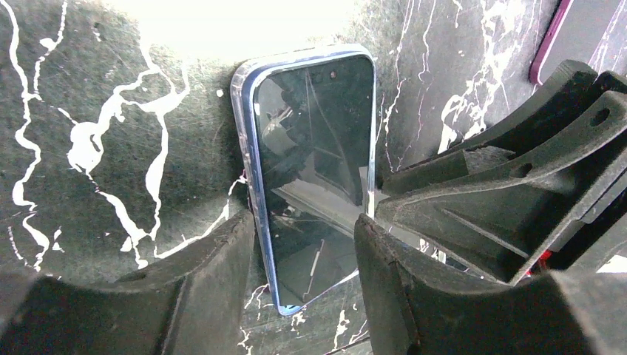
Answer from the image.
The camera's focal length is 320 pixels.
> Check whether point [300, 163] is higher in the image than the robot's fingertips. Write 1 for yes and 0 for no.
1
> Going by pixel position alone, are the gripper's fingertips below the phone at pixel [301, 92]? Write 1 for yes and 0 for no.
1
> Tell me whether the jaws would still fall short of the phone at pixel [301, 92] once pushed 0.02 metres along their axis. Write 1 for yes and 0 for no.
1
